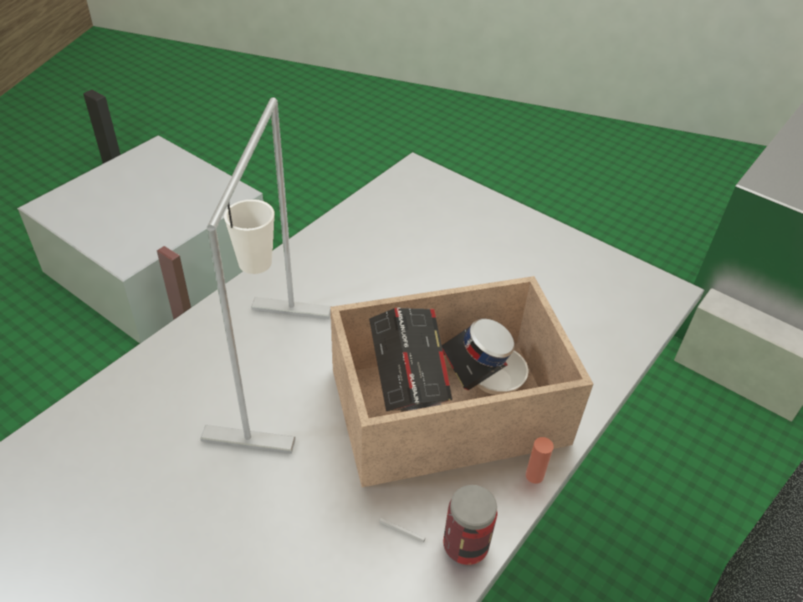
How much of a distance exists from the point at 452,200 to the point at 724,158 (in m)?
2.23

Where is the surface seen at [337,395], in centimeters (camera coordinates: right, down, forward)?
(-11.8, 17.3, 140.0)

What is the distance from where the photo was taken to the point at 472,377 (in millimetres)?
1358

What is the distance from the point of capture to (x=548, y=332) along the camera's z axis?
1342 mm

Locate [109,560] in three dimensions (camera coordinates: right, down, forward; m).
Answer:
(-0.444, 0.395, 1.158)

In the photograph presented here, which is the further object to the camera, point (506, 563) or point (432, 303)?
point (432, 303)

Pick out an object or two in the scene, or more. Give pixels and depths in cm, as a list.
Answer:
- cup [252,240]: 108.8 cm
- box [410,359]: 119.8 cm

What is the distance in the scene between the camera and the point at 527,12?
11.515 feet

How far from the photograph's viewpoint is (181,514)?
121.7cm

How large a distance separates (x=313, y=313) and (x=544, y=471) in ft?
1.82

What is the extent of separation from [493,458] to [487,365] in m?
0.16

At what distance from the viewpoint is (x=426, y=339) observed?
4.060ft

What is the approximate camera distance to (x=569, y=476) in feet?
4.27

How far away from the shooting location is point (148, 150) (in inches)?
113.13

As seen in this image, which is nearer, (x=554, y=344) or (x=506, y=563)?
(x=506, y=563)

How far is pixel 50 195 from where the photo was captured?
2660 mm

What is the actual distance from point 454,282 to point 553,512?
92.0cm

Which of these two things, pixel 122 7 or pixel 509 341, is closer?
pixel 509 341
